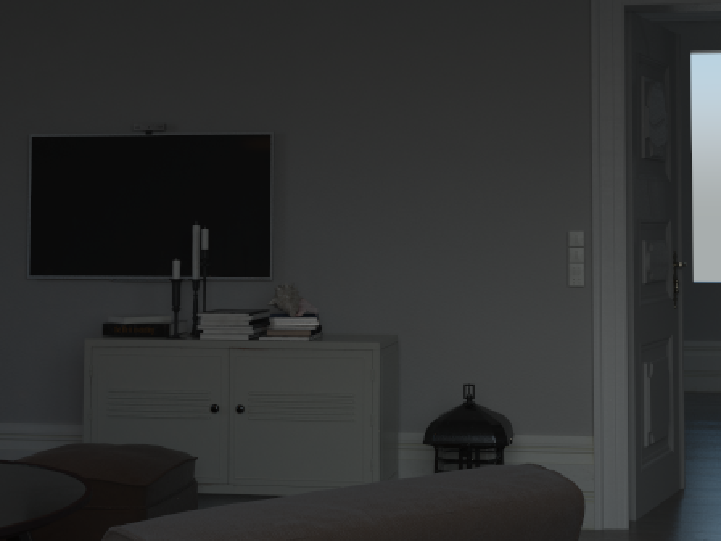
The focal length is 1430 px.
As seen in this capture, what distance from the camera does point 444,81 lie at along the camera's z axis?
227 inches

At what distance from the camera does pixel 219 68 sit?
595cm

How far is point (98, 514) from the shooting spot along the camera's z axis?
4613 millimetres

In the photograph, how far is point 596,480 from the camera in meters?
5.66

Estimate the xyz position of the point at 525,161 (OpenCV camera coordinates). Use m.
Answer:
(0.66, -0.44, 5.71)

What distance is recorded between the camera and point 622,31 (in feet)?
18.4

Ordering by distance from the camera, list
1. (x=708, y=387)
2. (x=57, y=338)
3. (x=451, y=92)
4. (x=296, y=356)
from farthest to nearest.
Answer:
(x=708, y=387)
(x=57, y=338)
(x=451, y=92)
(x=296, y=356)

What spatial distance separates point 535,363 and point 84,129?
2132 millimetres

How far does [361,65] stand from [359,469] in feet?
5.39

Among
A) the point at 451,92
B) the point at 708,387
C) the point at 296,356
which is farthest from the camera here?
the point at 708,387

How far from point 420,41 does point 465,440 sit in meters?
1.65

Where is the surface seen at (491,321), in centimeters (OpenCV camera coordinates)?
(53, 20, 576)

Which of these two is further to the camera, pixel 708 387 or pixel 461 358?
pixel 708 387

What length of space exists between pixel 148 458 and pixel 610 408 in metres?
1.89

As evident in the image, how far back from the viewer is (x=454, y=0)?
5.75m

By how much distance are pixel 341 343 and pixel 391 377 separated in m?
0.33

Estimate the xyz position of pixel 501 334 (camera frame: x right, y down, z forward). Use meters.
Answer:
(0.57, 0.25, 5.76)

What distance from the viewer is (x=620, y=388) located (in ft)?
18.5

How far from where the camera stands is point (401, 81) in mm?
5801

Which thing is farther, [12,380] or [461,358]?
[12,380]

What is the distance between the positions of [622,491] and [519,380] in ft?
1.93

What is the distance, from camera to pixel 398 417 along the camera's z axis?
5851 millimetres

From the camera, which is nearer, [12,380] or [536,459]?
[536,459]
